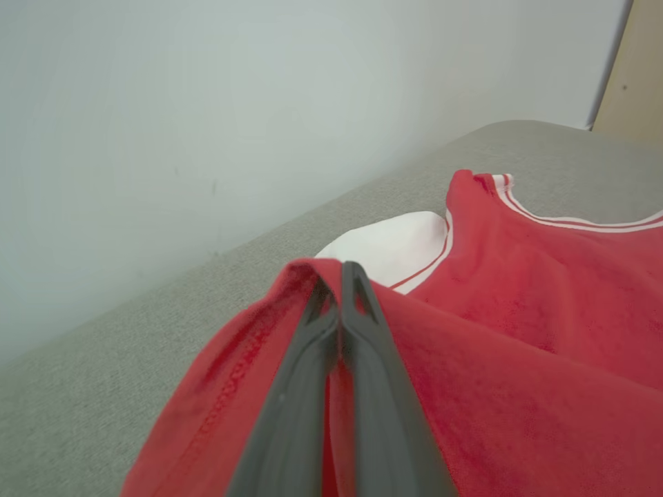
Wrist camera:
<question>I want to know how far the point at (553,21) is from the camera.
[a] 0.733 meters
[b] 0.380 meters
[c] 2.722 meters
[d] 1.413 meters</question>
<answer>a</answer>
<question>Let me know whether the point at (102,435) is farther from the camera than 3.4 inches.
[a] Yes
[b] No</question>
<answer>a</answer>
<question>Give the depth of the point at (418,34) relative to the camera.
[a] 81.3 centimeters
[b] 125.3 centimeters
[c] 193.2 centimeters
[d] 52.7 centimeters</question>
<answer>d</answer>
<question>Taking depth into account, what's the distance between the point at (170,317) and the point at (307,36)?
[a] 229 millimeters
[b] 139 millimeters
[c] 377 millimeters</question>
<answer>c</answer>
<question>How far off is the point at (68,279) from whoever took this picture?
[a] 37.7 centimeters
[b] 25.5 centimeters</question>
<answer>a</answer>
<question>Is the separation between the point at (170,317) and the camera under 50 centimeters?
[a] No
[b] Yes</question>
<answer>b</answer>
